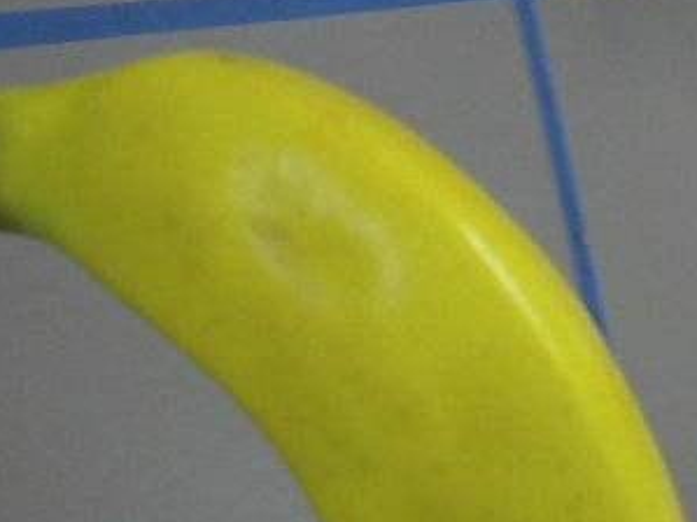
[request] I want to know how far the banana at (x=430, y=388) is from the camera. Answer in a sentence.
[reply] Its depth is about 112 millimetres.
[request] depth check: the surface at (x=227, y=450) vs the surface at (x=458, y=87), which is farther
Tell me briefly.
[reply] The surface at (x=458, y=87).
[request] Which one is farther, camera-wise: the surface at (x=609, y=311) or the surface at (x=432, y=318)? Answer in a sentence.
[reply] The surface at (x=609, y=311) is farther.
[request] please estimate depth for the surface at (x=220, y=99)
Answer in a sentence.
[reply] The depth is 127 millimetres.
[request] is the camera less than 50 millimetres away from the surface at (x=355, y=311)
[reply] no
